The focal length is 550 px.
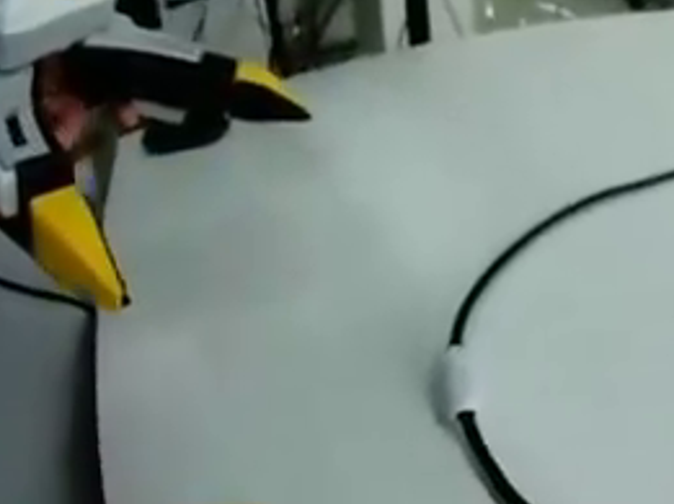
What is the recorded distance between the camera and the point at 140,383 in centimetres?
28.6

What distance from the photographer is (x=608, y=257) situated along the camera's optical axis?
0.29 m

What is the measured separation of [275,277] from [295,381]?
0.274ft

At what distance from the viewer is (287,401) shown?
0.845 feet

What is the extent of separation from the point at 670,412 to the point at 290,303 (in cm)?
20.8

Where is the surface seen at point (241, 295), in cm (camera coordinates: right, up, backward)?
(-5.8, -2.6, -32.6)

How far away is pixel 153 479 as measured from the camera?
0.24 metres

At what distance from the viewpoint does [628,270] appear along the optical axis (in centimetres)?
27.7

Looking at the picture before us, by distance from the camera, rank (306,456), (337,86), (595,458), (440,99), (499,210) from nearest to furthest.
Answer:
1. (595,458)
2. (306,456)
3. (499,210)
4. (440,99)
5. (337,86)

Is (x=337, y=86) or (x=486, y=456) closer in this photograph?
(x=486, y=456)

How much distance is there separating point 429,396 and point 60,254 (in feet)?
0.55

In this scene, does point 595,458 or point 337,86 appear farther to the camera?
point 337,86

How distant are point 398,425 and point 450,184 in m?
0.20

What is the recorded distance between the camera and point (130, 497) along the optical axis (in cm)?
23.0

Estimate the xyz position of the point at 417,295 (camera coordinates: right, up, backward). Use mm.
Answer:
(44, -24, -297)

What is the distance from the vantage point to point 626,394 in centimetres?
21.6

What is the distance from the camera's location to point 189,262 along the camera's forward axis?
14.36 inches

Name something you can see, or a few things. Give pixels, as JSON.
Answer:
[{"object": "cable gland", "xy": [455, 383]}]
